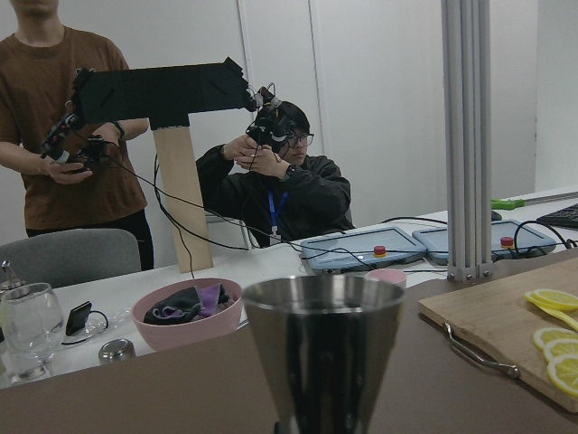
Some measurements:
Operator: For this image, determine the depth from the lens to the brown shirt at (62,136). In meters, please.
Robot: 1.122
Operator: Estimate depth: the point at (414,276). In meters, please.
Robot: 0.958
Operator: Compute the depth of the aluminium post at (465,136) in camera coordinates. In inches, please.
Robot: 24.6
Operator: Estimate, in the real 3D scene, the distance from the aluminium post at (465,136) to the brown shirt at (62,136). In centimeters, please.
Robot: 100.6
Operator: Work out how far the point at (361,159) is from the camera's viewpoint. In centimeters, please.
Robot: 281.1
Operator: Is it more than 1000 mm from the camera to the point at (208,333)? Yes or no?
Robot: No
